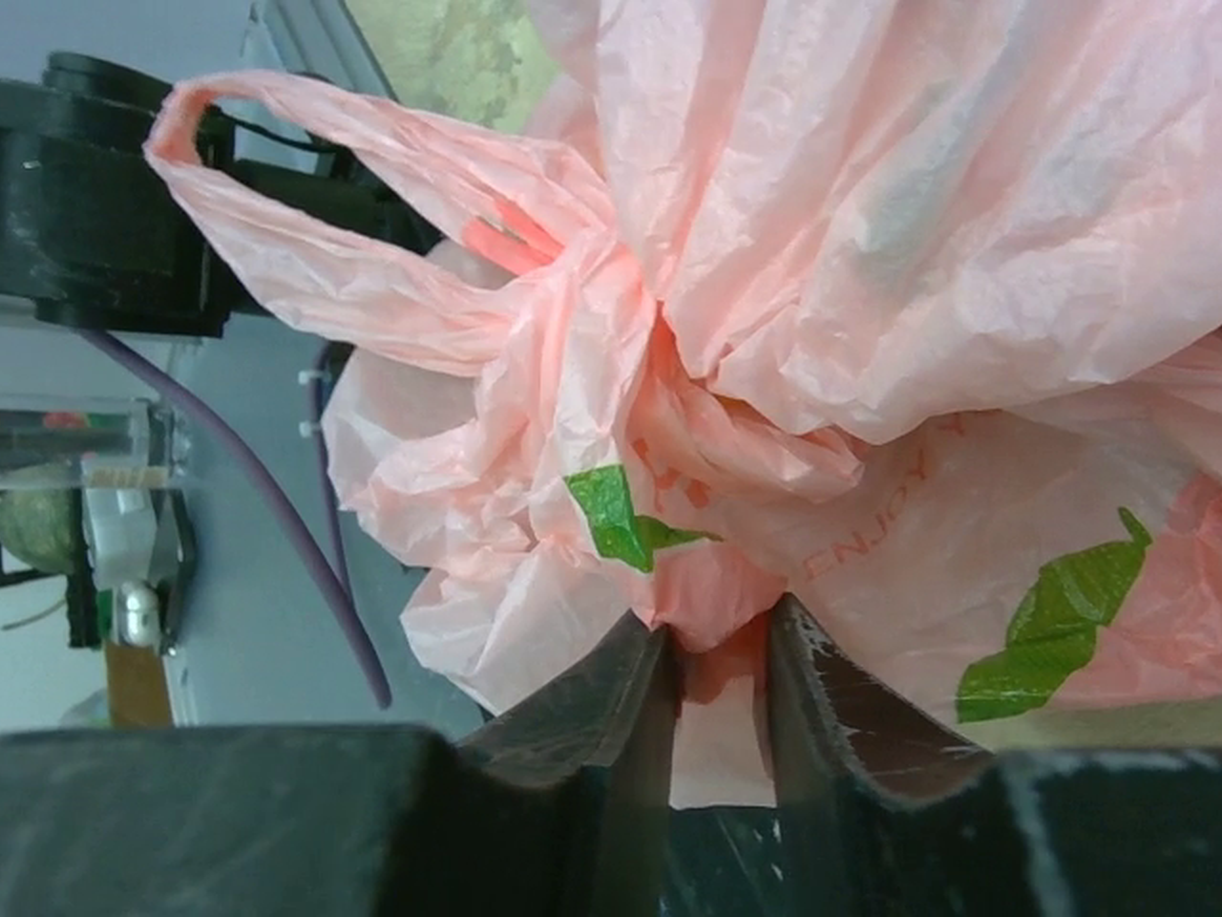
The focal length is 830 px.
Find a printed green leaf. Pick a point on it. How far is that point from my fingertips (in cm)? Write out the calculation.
Where the fingertips would meet: at (722, 617), depth ≈ 14.8 cm
Printed green leaf: at (1070, 606), depth ≈ 14.0 cm
Ahead = object depth − fingertip depth = 14.0 − 14.8 = -0.8 cm
Right of the fingertips ≈ 5.9 cm
Down from the fingertips ≈ -0.3 cm
Distance = √(ahead² + right² + down²) = √((-0.8)² + 5.9² + (-0.3)²) = 6.0 cm
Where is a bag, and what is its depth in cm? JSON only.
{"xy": [839, 371], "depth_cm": 10.8}
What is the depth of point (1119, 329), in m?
0.094
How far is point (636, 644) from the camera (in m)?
0.112
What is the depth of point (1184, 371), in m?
0.117
